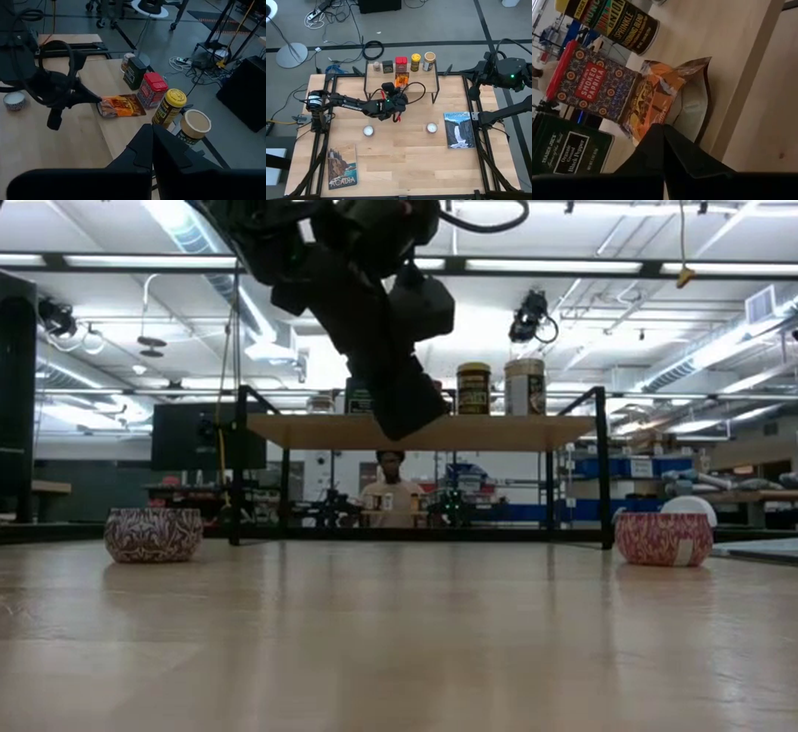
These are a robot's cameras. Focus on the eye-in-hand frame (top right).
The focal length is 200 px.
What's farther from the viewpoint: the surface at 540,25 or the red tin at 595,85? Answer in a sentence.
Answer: For the surface at 540,25 versus the red tin at 595,85, the deeper object is the surface at 540,25.
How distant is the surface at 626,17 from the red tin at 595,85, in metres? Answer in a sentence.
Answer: The distance separating the red tin at 595,85 and the surface at 626,17 is roughly 0.082 metres.
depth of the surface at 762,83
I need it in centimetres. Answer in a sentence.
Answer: Relative to the camera, the surface at 762,83 sits at a depth of 26.6 centimetres.
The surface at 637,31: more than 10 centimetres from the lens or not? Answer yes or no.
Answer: yes
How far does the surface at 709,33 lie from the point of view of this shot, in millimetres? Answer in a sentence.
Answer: From where the picture was taken, the surface at 709,33 is about 145 millimetres away.
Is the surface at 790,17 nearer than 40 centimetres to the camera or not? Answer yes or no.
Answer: yes
